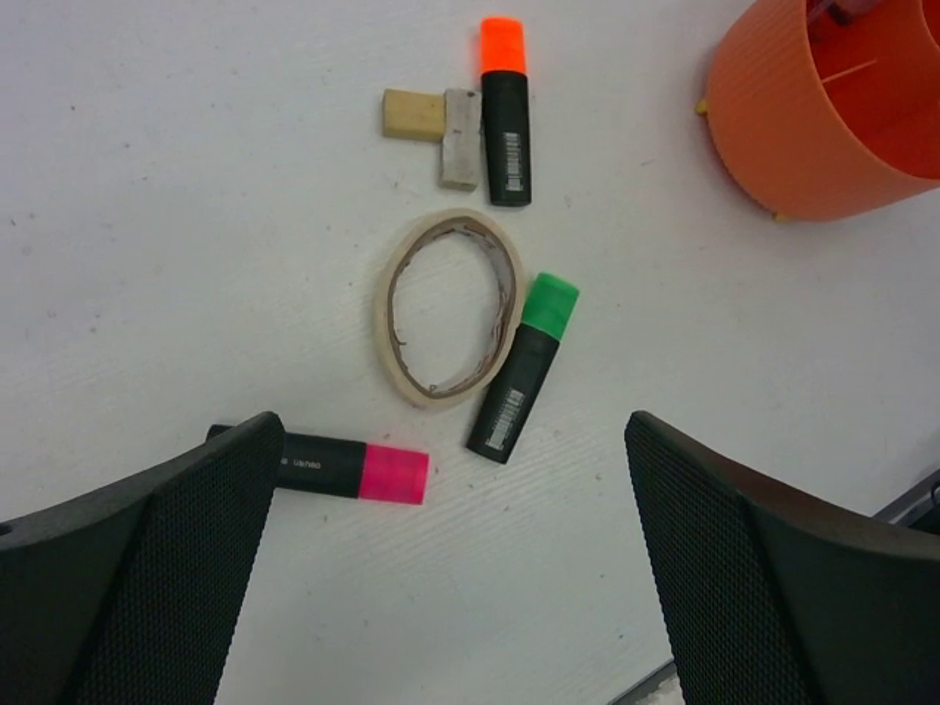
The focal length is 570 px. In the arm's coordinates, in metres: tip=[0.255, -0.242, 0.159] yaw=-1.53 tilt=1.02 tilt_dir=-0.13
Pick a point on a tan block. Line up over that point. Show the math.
Tan block: at (411, 113)
Spot straight below the gripper: (382, 448)
Offset right in the picture ≈ 0.009 m
Offset up in the picture ≈ 0.175 m
Picture right, in the arm's axes = (cos(yaw), sin(yaw)) = (cos(-1.53), sin(-1.53)) = (0.041, -0.999)
Picture up, in the arm's axes = (-sin(yaw), cos(yaw)) = (0.999, 0.041)
Move = offset right × picture right + offset up × picture up = 0.009 × (0.041, -0.999) + 0.175 × (0.999, 0.041) = (0.175, -0.002) m
New position = tip + move = (0.255, -0.242) + (0.175, -0.002) = (0.430, -0.244) m
Distance to move = √(0.175² + (-0.002)²) = 0.175 m
Lined up to begin with (within 0.02 m)? 0.175 ≥ 0.02, so no
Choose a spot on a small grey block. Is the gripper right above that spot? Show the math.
Small grey block: at (461, 140)
Spot straight below the gripper: (382, 448)
Offset right in the picture ≈ 0.037 m
Offset up in the picture ≈ 0.165 m
Picture right, in the arm's axes = (cos(yaw), sin(yaw)) = (cos(-1.53), sin(-1.53)) = (0.041, -0.999)
Picture up, in the arm's axes = (-sin(yaw), cos(yaw)) = (0.999, 0.041)
Move = offset right × picture right + offset up × picture up = 0.037 × (0.041, -0.999) + 0.165 × (0.999, 0.041) = (0.166, -0.030) m
New position = tip + move = (0.255, -0.242) + (0.166, -0.030) = (0.421, -0.272) m
Distance to move = √(0.166² + (-0.030)²) = 0.169 m
Lined up (within 0.02 m)? 0.169 ≥ 0.02, so no
